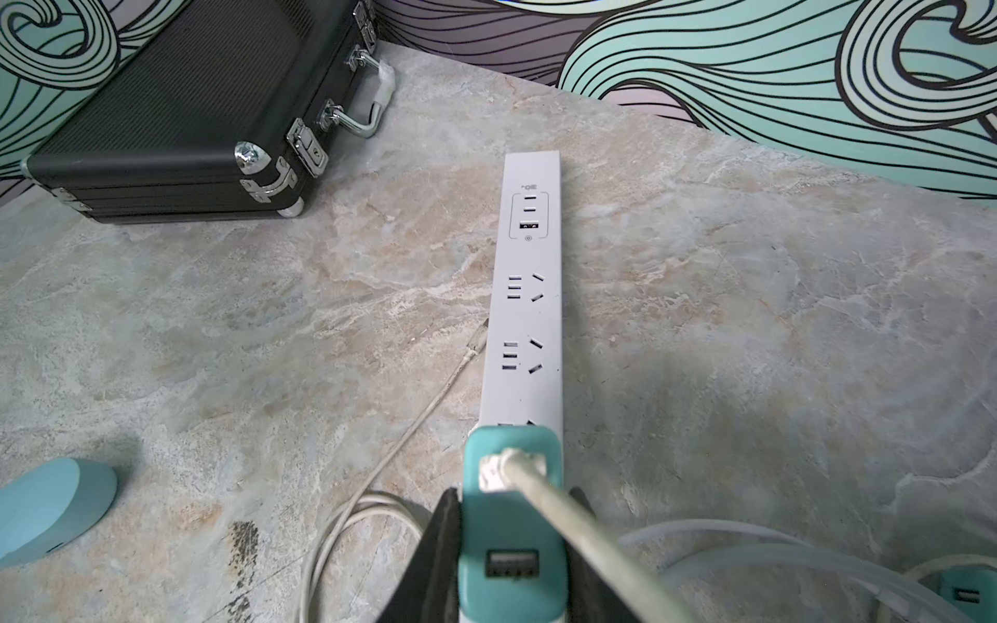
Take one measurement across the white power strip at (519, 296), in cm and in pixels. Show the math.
True size ≈ 4.3 cm
Endpoints: (492, 296), (561, 296)
Size in the image = 561 − 492 = 69 px
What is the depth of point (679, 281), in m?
0.246
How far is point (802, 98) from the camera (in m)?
0.279
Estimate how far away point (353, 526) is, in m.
0.194
